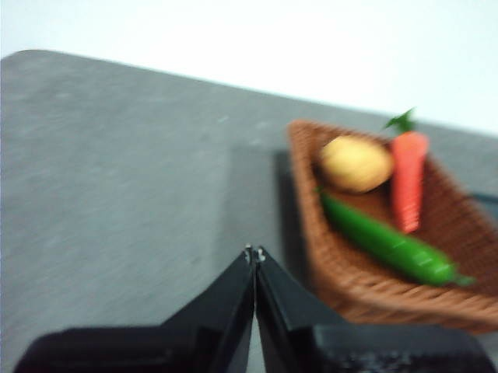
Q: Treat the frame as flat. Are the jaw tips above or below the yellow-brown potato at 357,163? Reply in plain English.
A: In the frame, the jaw tips are below the yellow-brown potato at 357,163.
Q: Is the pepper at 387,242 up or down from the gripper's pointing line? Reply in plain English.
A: In the tool frame, the vertical direction toward the pepper at 387,242 is down.
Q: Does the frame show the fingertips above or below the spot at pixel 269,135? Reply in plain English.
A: In the frame, the fingertips are below the spot at pixel 269,135.
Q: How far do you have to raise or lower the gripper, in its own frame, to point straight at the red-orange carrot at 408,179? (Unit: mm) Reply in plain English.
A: In the tool frame, the vertical correction needed to align with the red-orange carrot at 408,179 is 64 mm down.
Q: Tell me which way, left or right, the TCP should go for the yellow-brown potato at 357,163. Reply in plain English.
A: The side of the gripper that the yellow-brown potato at 357,163 is on is the right.
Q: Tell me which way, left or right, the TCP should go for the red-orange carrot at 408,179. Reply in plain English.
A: The side of the gripper that the red-orange carrot at 408,179 is on is the right.
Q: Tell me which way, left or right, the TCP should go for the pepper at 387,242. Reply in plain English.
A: The side of the gripper that the pepper at 387,242 is on is the right.
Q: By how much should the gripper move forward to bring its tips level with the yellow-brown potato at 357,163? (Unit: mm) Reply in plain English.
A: The approach depth from the fingertips to the yellow-brown potato at 357,163 is about 265 mm.
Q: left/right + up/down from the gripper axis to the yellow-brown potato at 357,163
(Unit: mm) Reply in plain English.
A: The sideways and vertical offset from the gripper's axis to the yellow-brown potato at 357,163 is 115 mm right and 42 mm down.
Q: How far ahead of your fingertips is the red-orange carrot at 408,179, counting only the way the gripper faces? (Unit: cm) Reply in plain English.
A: To be level with the red-orange carrot at 408,179, the gripper must still advance 27.5 cm.
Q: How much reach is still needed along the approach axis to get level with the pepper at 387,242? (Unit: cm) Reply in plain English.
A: Projected onto the approach axis, the distance from the fingertips to the pepper at 387,242 comes to 16.5 cm.
